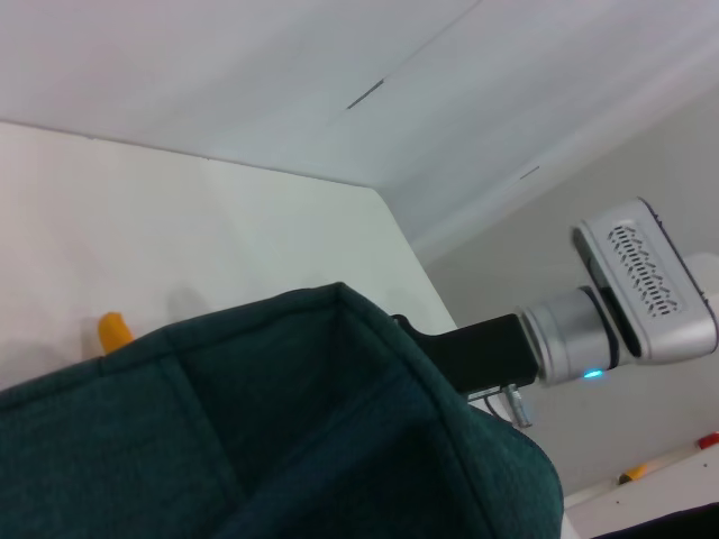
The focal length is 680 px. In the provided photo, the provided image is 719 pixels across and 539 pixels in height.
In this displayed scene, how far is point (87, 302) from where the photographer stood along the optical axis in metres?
0.392

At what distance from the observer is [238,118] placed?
0.556 metres

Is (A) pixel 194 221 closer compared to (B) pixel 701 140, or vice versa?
(A) pixel 194 221

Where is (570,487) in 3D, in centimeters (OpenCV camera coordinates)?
(51.1, 50.5, 162.1)

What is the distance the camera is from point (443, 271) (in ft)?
5.457

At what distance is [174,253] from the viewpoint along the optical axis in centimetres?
48.6

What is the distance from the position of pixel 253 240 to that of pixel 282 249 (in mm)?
42

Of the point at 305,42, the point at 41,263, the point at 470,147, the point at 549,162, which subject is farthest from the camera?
the point at 549,162

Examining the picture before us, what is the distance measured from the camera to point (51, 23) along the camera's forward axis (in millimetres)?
360

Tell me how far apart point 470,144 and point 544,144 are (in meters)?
0.255

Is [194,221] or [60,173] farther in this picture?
[194,221]

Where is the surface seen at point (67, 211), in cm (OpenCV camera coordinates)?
(-17.3, -3.8, 42.0)

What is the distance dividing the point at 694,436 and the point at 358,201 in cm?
108.9

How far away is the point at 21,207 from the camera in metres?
0.391

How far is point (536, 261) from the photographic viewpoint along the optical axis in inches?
62.42

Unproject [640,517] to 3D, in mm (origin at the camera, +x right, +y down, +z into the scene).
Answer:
(637, 540, 1527)

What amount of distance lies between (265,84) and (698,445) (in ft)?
4.580

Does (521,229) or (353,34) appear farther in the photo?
(521,229)

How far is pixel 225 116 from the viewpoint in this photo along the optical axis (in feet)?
1.778

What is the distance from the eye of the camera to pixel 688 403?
1.513 m

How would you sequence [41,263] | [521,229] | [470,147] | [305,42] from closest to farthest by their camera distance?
[41,263]
[305,42]
[470,147]
[521,229]

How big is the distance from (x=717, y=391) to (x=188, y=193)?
1.354 metres

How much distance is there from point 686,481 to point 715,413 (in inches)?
6.26
